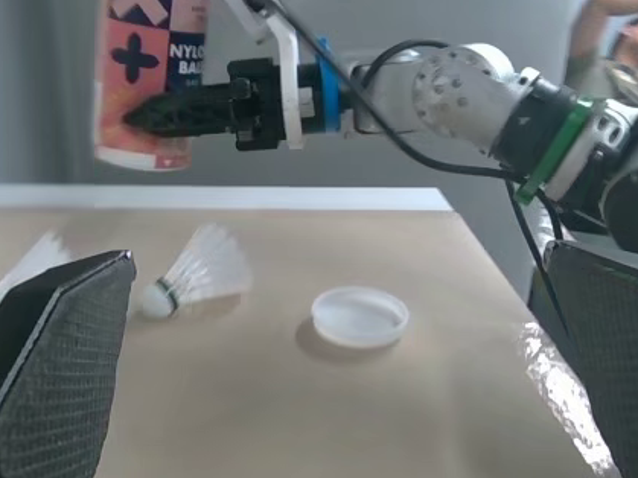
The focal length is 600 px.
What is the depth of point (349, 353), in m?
0.381
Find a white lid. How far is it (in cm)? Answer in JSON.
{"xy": [352, 317], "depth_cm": 42.2}
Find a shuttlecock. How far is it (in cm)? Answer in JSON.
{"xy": [209, 268], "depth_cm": 45.9}
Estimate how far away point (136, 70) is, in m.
0.409
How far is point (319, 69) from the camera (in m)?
0.404
